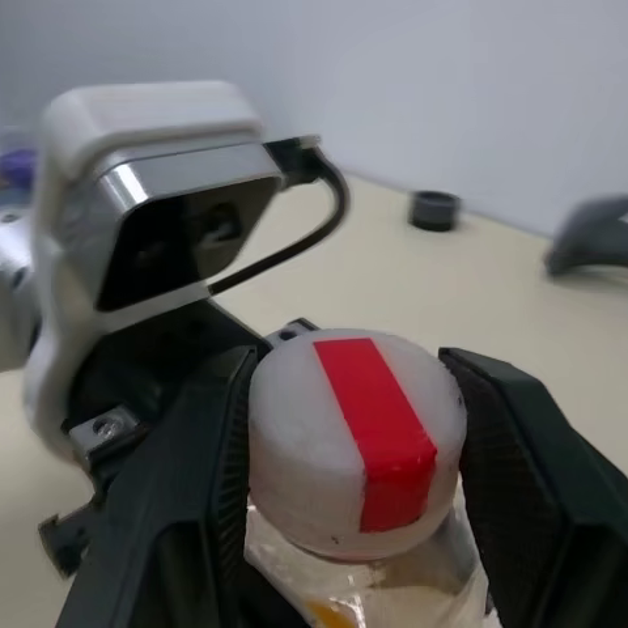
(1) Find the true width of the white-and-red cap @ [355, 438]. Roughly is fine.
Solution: I'd estimate 3 centimetres.
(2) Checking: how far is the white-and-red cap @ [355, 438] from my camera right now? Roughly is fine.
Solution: The camera is 8 centimetres from the white-and-red cap @ [355, 438].
